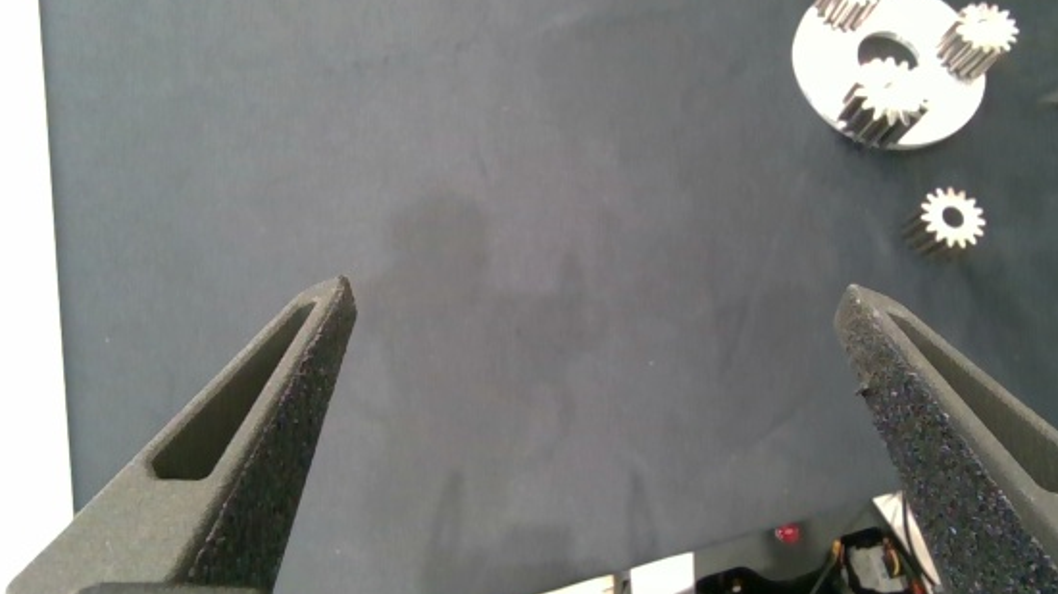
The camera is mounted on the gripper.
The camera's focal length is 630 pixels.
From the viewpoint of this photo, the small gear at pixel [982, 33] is 426 mm away.
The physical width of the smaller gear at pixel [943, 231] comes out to 39 mm.
